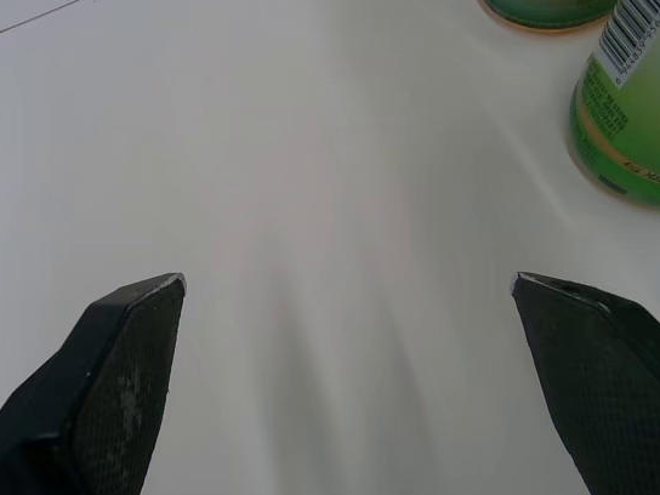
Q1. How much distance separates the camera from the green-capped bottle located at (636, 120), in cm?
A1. approx. 13 centimeters

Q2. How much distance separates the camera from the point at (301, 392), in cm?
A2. approx. 15 centimeters

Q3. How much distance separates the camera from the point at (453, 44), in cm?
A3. approx. 19 centimeters

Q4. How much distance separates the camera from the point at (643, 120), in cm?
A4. approx. 13 centimeters

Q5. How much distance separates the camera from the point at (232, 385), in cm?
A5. approx. 16 centimeters

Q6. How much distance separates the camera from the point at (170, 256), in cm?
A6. approx. 18 centimeters

